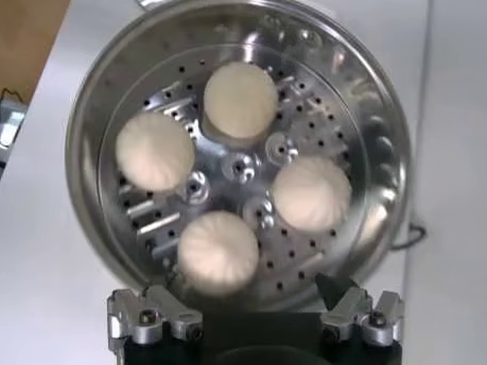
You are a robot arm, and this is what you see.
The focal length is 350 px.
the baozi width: 7.3 centimeters.
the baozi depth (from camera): 34.1 centimeters.
